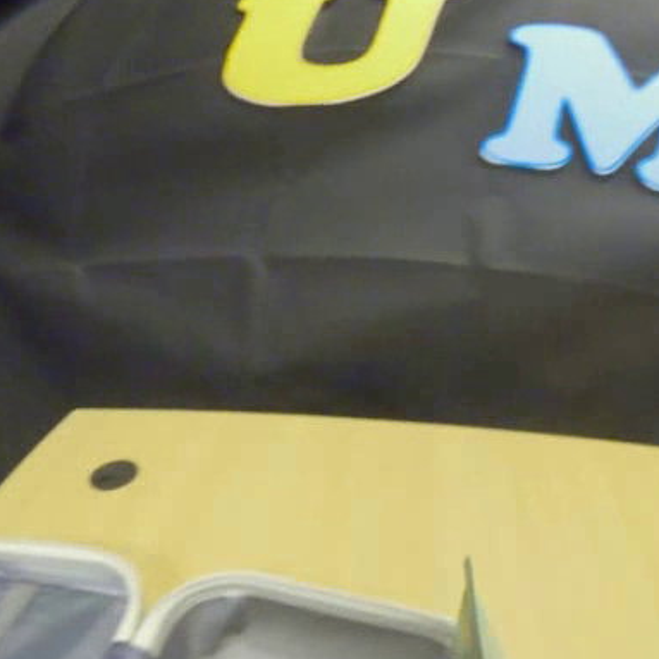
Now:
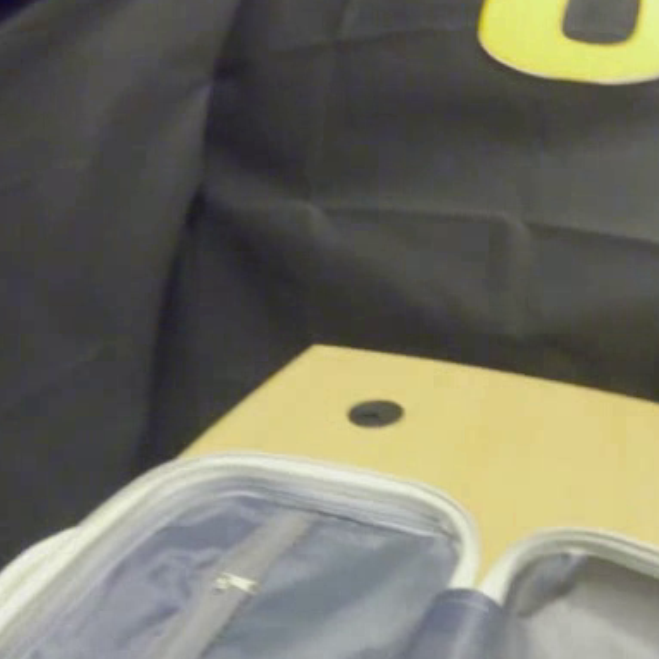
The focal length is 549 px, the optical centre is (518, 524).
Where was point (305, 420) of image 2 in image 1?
[53, 491]
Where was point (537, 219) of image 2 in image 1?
[268, 252]
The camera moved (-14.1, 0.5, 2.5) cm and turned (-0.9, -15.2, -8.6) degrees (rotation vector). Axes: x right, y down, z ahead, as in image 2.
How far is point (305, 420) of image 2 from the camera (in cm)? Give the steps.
Same point in image 1: (53, 491)
Lens distortion: too large to triangulate
Depth ≈ 56.7 cm
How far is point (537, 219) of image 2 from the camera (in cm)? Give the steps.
Same point in image 1: (268, 252)
Lens distortion: too large to triangulate
Depth ≈ 69.6 cm
